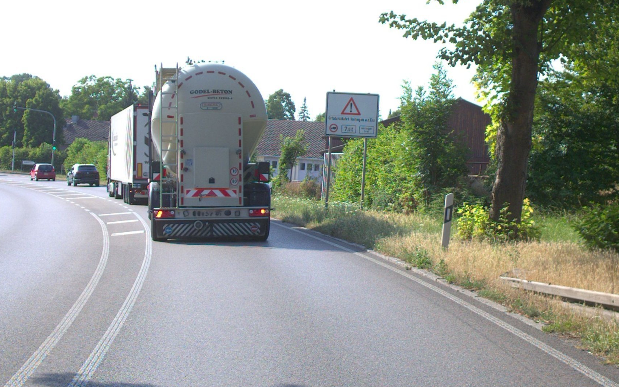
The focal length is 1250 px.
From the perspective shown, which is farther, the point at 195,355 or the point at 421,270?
the point at 421,270

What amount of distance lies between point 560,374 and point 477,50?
11135 mm

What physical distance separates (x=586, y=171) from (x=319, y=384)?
2463cm

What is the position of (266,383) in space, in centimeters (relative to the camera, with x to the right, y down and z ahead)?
(-31, 137, 903)

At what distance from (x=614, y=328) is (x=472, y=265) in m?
6.26

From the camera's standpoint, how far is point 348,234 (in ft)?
91.7

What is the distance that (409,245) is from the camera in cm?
2128

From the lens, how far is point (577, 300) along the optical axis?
13366mm

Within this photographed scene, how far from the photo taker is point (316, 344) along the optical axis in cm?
1102

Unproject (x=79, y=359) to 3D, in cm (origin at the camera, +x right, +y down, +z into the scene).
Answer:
(-185, 133, 999)

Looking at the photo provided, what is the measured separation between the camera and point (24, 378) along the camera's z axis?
908cm

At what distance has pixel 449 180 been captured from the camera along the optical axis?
36.1 meters

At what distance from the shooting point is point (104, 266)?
19.6 metres

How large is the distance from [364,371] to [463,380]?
835 mm

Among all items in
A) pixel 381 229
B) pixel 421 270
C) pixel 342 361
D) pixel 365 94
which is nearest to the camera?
pixel 342 361

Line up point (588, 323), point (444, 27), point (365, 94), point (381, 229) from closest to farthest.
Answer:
point (588, 323), point (444, 27), point (381, 229), point (365, 94)

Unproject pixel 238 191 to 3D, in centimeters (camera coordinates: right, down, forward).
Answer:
(-146, -4, 2580)

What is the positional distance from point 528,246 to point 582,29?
13.8 ft

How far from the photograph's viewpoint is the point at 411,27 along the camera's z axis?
66.9 ft

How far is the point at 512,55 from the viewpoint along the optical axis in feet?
68.0

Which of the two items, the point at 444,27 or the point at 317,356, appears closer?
the point at 317,356

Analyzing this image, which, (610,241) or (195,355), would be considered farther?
(610,241)

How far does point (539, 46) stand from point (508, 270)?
5491 mm
